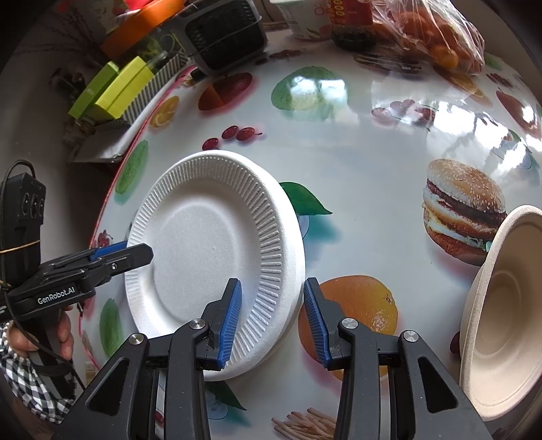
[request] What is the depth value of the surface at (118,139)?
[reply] Roughly 0.344 meters
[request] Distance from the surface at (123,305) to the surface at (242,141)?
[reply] Roughly 0.230 meters
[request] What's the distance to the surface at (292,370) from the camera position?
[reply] Roughly 0.119 meters
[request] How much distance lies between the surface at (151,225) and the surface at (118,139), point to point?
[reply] Roughly 0.348 meters
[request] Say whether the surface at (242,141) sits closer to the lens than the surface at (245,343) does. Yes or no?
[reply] No
